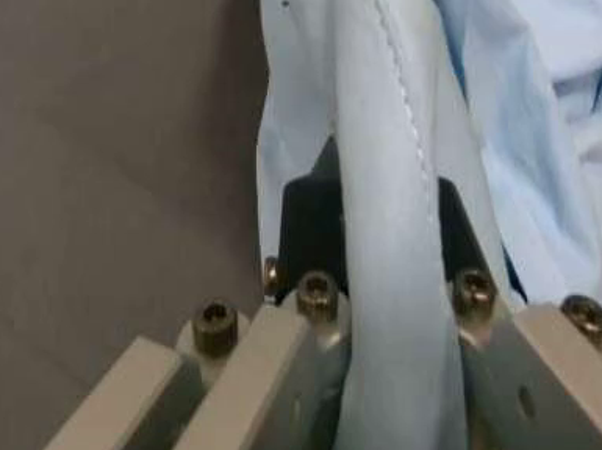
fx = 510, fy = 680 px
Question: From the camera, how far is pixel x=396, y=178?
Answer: Pixel x=396, y=178 sits about 4 inches away.

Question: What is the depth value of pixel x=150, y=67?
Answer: Estimated at 11 inches.

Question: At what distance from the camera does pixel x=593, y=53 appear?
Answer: It's roughly 12 inches from the lens.

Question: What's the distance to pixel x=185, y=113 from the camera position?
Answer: Somewhere near 11 inches.

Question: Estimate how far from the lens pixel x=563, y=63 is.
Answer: 12 inches.

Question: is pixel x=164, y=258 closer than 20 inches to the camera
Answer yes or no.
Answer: yes

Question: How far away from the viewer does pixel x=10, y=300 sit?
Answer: 9 inches or so.

